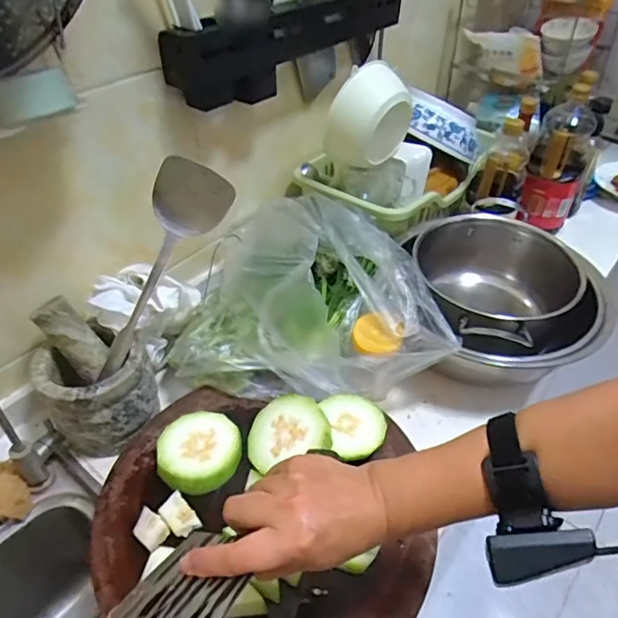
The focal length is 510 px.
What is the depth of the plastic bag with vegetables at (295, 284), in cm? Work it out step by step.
Edges: (171, 348), (458, 348)
Actual size ≈ 40.9 cm
Size in the image = 458 − 171 = 287 px
Depth = focal length × actual size / size in the image = 510 × 40.9 / 287 = 72.7 cm
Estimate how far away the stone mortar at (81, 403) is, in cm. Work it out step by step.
Edges: (32, 385), (157, 385)
Actual size ≈ 16.7 cm
Size in the image = 157 − 32 = 125 px
Depth = focal length × actual size / size in the image = 510 × 16.7 / 125 = 68.1 cm
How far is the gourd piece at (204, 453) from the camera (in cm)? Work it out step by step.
Edges: (156, 453), (242, 453)
Actual size ≈ 10.5 cm
Size in the image = 242 − 156 = 86 px
Depth = focal length × actual size / size in the image = 510 × 10.5 / 86 = 62.3 cm
